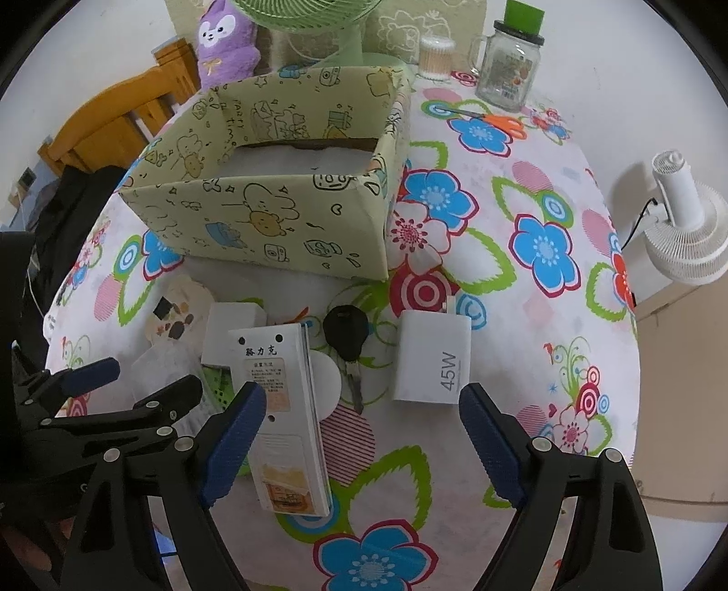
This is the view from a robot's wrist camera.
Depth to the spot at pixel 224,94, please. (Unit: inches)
7.6
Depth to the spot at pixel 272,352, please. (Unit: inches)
5.6
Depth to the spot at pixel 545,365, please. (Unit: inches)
7.1
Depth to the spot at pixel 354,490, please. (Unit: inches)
6.3
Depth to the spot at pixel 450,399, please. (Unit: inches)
6.1
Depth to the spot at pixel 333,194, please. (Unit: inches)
4.7
